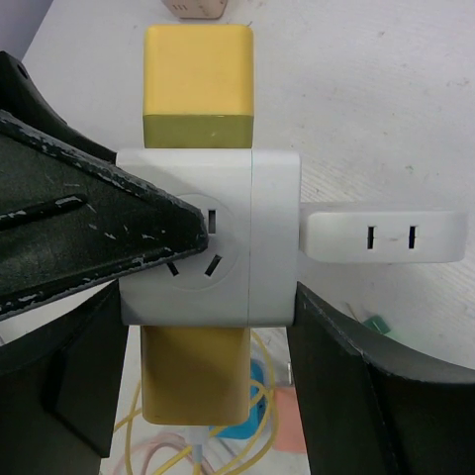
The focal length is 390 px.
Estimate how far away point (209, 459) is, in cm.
30.9
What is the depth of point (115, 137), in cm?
42.0
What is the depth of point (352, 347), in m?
0.082
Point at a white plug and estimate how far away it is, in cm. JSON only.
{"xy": [343, 233], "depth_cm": 11.7}
